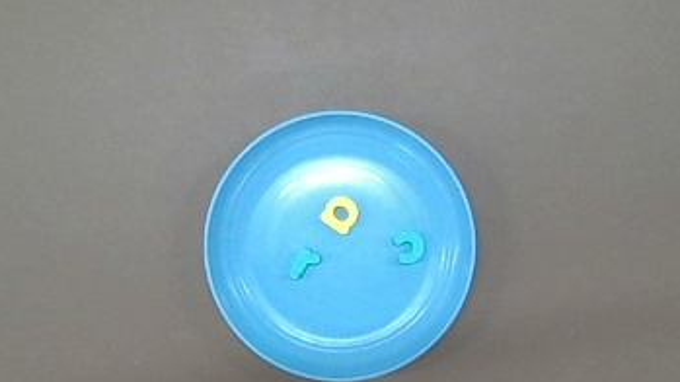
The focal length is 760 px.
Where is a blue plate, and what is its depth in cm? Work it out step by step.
Pixel: (269, 316)
Endpoints: (203, 246), (476, 246)
Span in the image = 476 − 203 = 273 px
Physical span ≈ 19.8 cm
Distance = focal length × physical span ÷ span in the image = 760 × 19.8 ÷ 273 = 55.1 cm
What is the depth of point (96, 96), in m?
0.566
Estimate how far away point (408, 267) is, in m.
0.566
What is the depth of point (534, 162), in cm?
56.2
